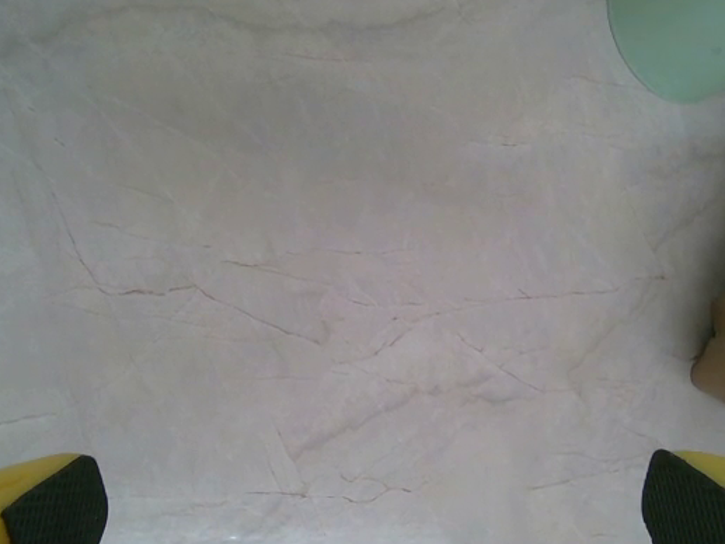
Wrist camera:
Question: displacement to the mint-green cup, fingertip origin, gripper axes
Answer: Right: 16.8 cm, then up: 7.1 cm, then forward: 23.0 cm.

